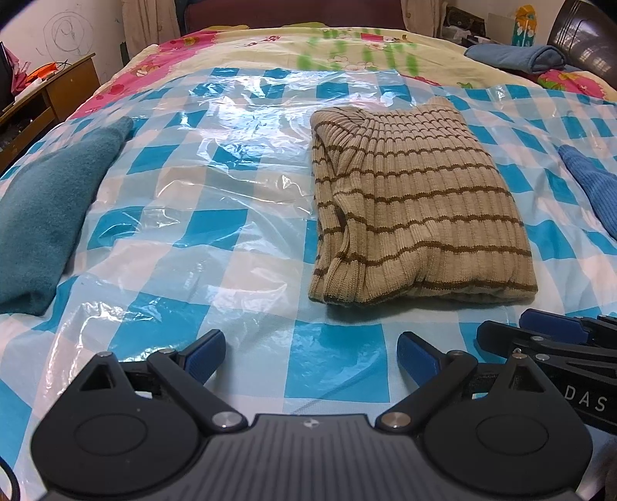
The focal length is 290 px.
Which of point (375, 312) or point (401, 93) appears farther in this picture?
point (401, 93)

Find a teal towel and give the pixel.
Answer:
[46,204]

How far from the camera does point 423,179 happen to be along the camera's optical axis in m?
0.206

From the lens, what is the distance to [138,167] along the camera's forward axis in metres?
0.280

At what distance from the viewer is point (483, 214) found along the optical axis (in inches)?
7.17

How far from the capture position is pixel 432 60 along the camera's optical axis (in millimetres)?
488

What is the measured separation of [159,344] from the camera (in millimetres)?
146

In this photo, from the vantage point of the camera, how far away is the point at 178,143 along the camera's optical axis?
0.310 metres

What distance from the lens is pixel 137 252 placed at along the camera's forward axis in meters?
0.198

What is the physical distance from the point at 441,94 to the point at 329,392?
0.531 metres

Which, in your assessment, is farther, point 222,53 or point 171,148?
point 222,53

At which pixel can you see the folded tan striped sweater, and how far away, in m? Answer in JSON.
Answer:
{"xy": [417, 208], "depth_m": 0.196}

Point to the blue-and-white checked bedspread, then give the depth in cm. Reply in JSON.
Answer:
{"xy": [335, 358], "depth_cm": 15.6}

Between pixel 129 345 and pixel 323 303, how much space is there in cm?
12.5

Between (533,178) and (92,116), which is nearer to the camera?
(533,178)

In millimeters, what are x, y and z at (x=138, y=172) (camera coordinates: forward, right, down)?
(275, -198, -111)

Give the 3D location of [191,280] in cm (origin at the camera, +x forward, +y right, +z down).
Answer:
(18.8, -8.2, 0.9)

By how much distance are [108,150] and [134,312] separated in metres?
0.269

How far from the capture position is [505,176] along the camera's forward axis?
28.0 centimetres

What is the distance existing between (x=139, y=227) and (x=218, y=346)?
6.80 inches

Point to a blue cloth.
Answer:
(594, 192)
